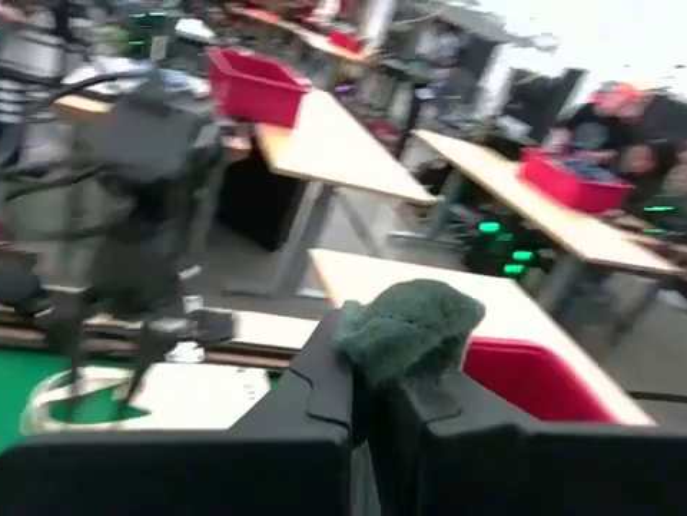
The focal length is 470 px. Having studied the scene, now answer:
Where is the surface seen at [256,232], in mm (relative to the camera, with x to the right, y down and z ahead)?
(-562, -160, 2937)

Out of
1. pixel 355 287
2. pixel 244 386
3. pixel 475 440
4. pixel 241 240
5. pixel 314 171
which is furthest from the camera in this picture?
pixel 241 240

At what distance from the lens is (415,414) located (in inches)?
2.47

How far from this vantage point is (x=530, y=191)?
3080 millimetres

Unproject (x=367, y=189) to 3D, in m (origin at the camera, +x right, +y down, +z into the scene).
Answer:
(0.088, -0.271, 1.869)

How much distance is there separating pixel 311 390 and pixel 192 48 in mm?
2461

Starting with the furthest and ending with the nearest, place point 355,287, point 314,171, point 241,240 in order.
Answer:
point 241,240 > point 314,171 > point 355,287

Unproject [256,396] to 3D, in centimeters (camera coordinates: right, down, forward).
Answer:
(-14.9, 23.6, 77.9)

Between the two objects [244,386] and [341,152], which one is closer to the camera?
[244,386]

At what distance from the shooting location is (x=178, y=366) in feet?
2.526

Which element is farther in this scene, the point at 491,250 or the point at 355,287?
the point at 491,250

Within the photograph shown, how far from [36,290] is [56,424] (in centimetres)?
19.5

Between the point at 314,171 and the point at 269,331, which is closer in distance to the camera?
the point at 269,331

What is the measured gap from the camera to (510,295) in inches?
56.08

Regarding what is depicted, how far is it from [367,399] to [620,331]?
3.628 m

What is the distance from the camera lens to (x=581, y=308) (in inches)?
114.61

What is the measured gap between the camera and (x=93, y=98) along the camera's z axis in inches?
56.96

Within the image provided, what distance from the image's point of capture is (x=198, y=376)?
0.769 meters

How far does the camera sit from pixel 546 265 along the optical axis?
3087mm

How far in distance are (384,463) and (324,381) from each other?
0.022 m

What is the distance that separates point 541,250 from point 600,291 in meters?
0.410

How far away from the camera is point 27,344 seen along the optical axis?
694 mm

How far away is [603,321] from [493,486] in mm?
3629
